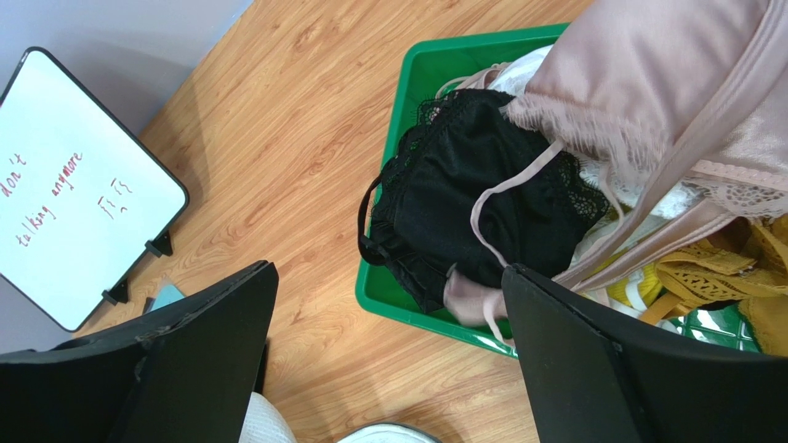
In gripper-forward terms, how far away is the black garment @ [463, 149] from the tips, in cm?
12 cm.
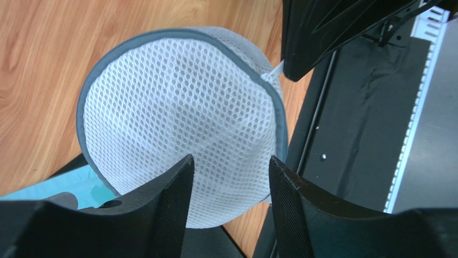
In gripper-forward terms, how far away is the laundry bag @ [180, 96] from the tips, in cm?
4 cm.
